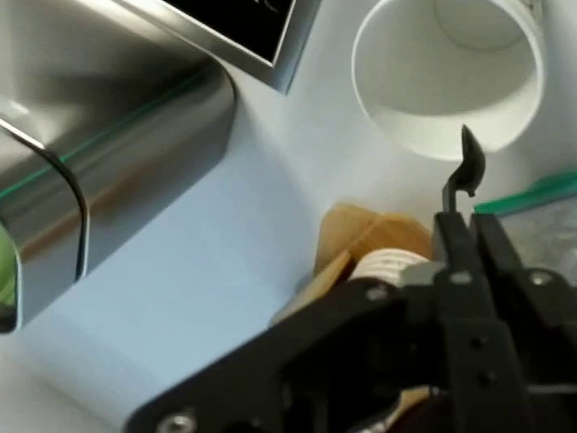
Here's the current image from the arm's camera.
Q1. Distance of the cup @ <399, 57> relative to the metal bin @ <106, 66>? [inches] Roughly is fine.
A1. Best guess: 9 inches.

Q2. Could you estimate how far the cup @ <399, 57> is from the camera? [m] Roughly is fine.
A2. Approximately 0.31 metres.

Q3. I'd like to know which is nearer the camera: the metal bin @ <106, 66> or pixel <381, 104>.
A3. Pixel <381, 104> is closer to the camera.

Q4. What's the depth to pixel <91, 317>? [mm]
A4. Pixel <91, 317> sits about 829 millimetres away.

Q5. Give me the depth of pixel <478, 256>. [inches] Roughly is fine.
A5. About 6 inches from the camera.

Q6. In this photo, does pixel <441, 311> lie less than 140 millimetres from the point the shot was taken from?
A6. Yes

